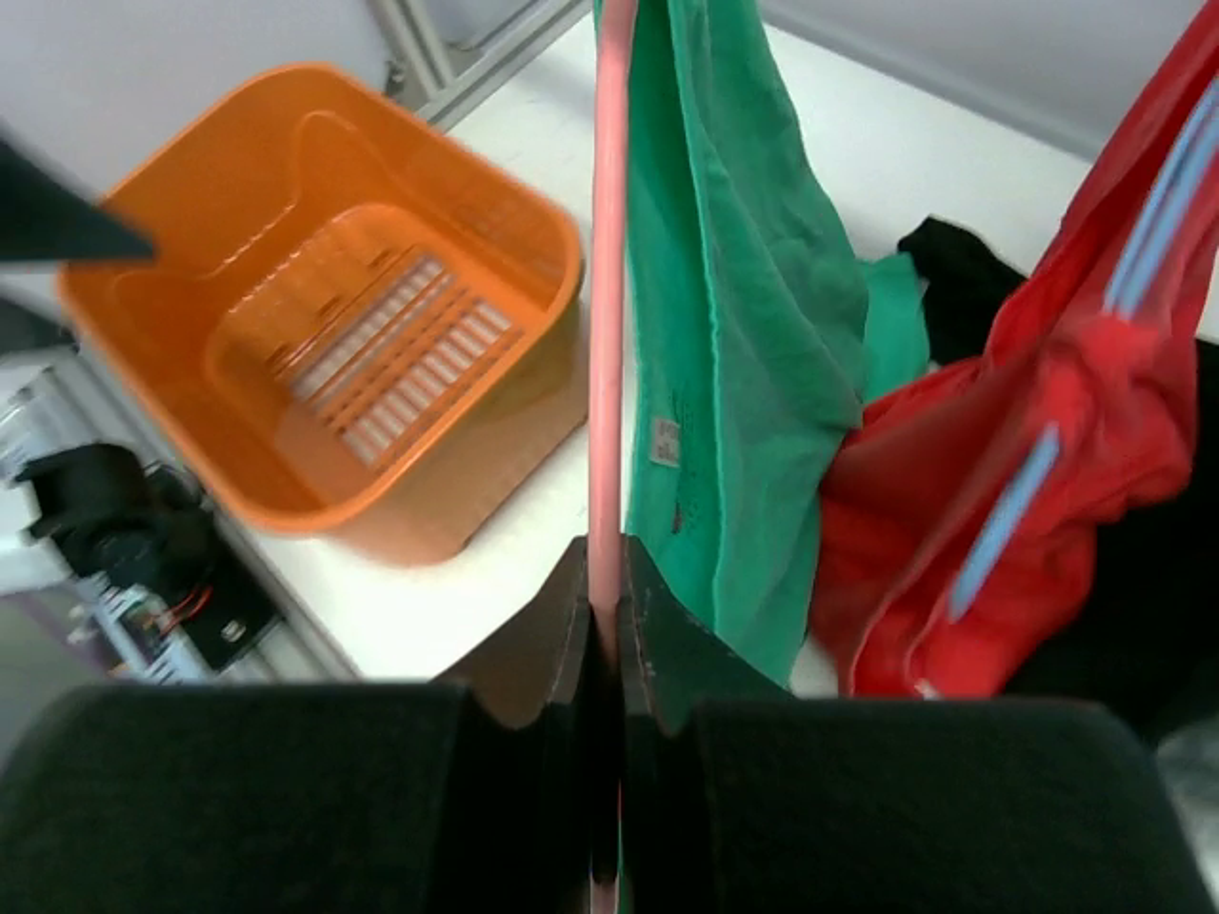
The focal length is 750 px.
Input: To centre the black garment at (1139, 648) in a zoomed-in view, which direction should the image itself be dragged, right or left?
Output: left
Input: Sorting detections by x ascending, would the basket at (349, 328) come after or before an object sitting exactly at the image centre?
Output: before
